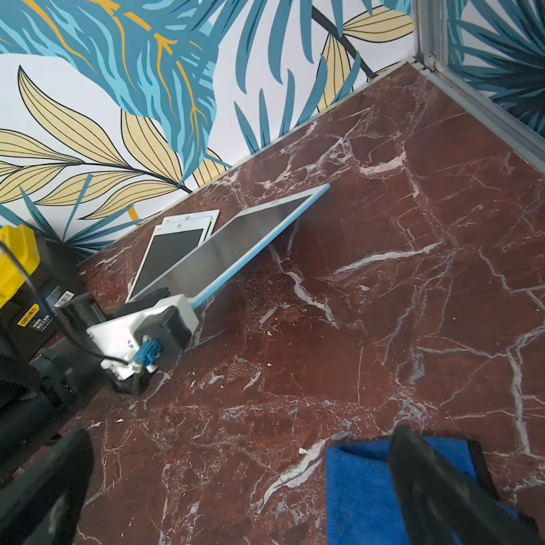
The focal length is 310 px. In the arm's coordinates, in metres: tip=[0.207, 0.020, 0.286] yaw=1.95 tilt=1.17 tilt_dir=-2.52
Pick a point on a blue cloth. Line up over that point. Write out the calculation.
Blue cloth: at (365, 519)
Going straight down, the gripper lands at: (380, 491)
Gap right in the picture: about -0.019 m
Gap up in the picture: about -0.020 m
Picture right, in the arm's axes = (cos(yaw), sin(yaw)) = (cos(1.95), sin(1.95)) = (-0.370, 0.929)
Picture up, in the arm's axes = (-sin(yaw), cos(yaw)) = (-0.929, -0.370)
Move = gap right * picture right + gap up * picture up = -0.019 * (-0.370, 0.929) + (-0.020) * (-0.929, -0.370) = (0.026, -0.010) m
New position = tip + move = (0.207, 0.020) + (0.026, -0.010) = (0.233, 0.010) m
Distance to move = sqrt(0.026^2 + (-0.010)^2) = 0.028 m
Lined up to begin with (within 0.02 m)? 0.028 >= 0.02, so no
